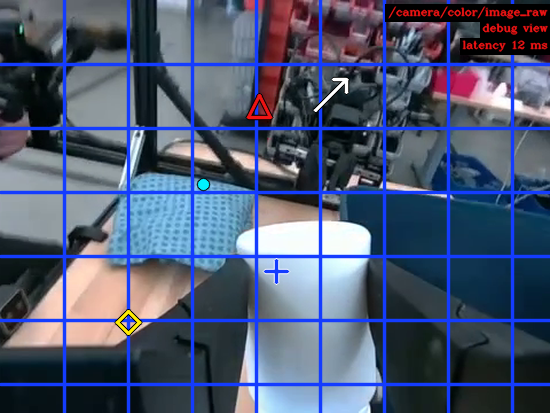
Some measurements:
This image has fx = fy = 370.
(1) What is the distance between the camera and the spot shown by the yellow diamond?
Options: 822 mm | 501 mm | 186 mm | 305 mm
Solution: 501 mm
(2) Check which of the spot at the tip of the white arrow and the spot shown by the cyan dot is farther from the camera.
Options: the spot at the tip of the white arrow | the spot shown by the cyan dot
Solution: the spot shown by the cyan dot
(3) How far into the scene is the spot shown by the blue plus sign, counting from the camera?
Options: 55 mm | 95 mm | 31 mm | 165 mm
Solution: 95 mm
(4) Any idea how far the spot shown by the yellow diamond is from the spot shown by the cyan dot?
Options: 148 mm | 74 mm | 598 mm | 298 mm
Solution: 298 mm
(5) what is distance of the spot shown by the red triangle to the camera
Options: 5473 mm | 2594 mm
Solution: 2594 mm
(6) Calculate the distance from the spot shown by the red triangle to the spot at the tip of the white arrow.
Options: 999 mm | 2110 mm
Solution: 2110 mm
